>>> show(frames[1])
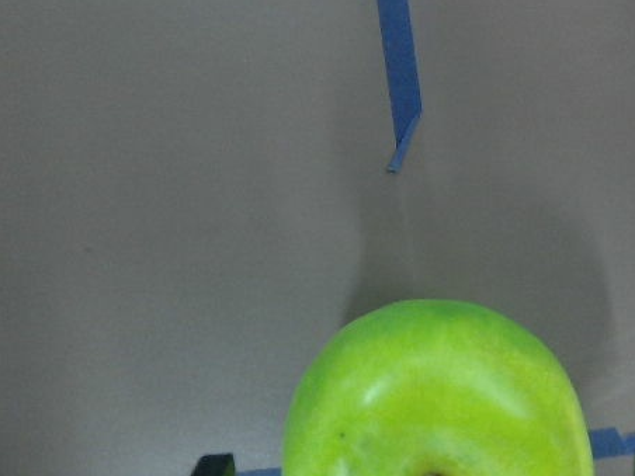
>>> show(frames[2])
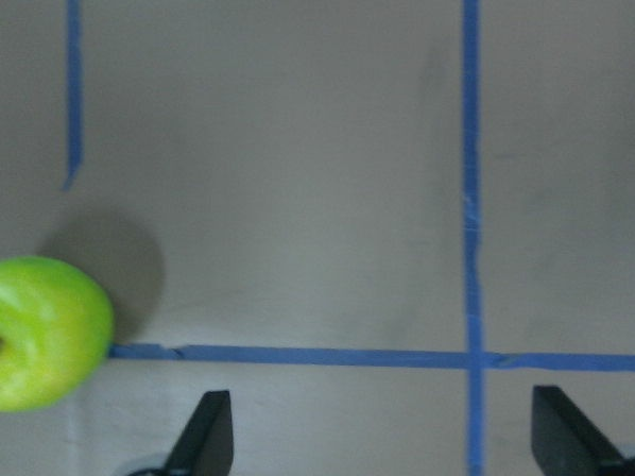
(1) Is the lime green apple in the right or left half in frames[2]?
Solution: left
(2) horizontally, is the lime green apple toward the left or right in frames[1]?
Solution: right
